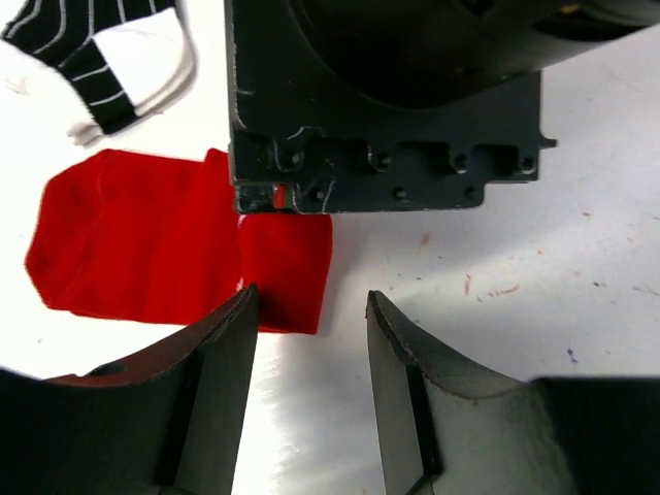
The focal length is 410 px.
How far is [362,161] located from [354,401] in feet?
0.39

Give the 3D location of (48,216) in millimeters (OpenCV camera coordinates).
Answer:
(-130, -16, 186)

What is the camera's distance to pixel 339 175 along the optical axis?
88 millimetres

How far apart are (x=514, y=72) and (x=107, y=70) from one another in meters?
0.21

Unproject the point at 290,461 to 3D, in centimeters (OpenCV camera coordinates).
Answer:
(-1.6, 9.0, 17.2)

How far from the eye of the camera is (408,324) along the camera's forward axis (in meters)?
0.11

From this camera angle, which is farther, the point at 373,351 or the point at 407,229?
the point at 407,229

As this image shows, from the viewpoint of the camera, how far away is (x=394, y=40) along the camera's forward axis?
6.3 cm

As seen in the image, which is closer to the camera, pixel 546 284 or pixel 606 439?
pixel 606 439

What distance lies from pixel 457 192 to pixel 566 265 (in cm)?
11.0

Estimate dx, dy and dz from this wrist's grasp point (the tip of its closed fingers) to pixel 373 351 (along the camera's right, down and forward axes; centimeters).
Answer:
(2.0, 1.5, -2.0)

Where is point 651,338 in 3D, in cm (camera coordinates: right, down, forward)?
(13.7, 3.8, 16.9)

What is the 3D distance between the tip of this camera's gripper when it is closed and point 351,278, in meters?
0.04

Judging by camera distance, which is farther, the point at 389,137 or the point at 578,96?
the point at 578,96

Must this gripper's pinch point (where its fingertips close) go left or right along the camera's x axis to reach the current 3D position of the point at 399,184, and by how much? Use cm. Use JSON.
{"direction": "right", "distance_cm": 2.2}

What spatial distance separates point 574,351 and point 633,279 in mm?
41

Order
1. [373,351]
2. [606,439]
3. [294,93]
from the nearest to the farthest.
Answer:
[606,439] < [294,93] < [373,351]

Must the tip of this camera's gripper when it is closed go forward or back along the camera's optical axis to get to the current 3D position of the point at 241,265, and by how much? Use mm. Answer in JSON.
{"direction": "forward", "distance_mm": 29}

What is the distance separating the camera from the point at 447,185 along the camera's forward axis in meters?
0.10

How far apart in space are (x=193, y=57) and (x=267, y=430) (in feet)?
0.62

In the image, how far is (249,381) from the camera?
132mm

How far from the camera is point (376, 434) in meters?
0.17

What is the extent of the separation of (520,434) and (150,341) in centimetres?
17.9

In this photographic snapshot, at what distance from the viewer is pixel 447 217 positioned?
0.18 meters

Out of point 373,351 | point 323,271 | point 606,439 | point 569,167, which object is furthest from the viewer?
point 569,167

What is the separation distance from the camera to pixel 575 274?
176mm

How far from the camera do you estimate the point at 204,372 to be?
0.09m
